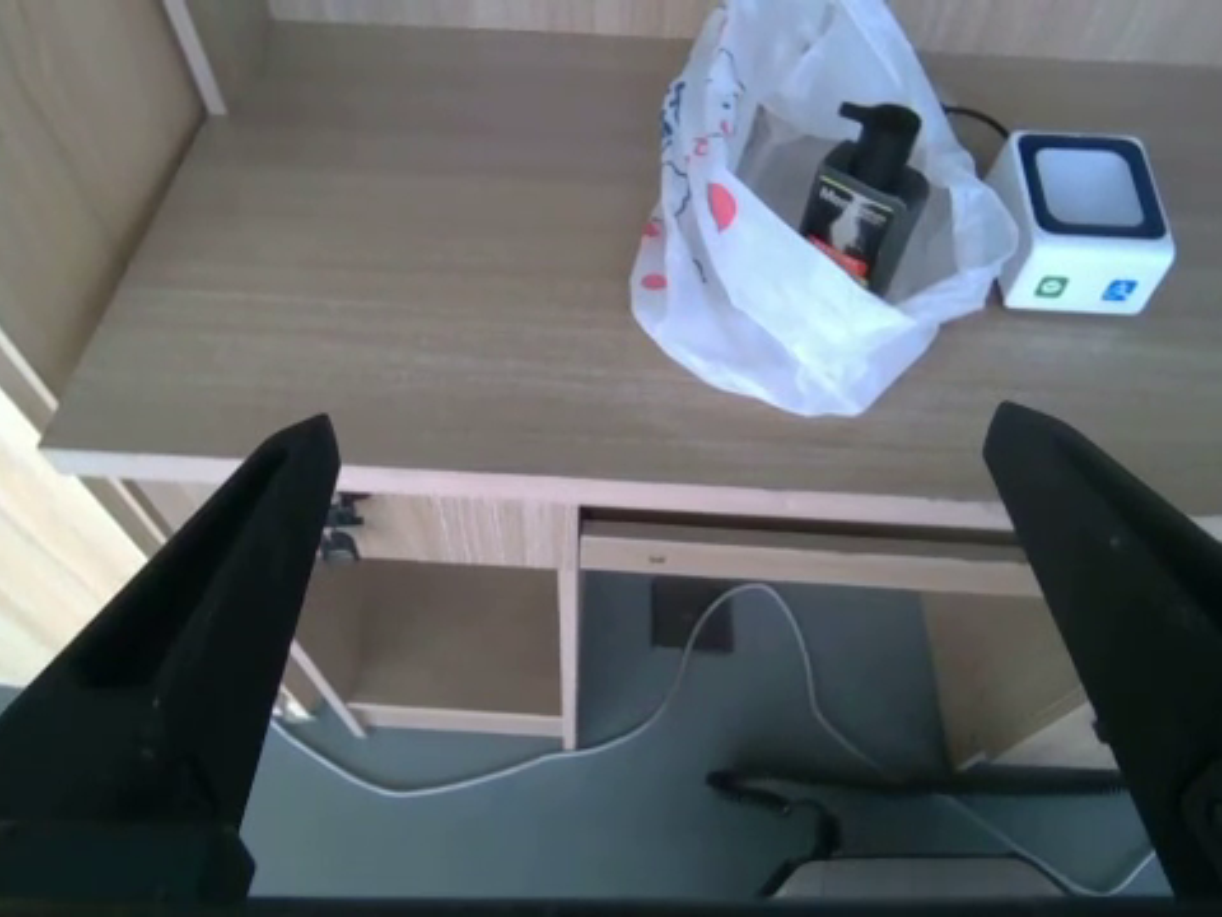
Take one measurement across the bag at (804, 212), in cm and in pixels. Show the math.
Physical span ≈ 22.9 cm
Edge pixels: (682, 75), (924, 347)
Span in the image = √((924 - 682)² + (347 - 75)²) = 364 px
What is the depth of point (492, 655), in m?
1.025
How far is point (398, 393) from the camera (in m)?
0.509
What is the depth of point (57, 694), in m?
0.079
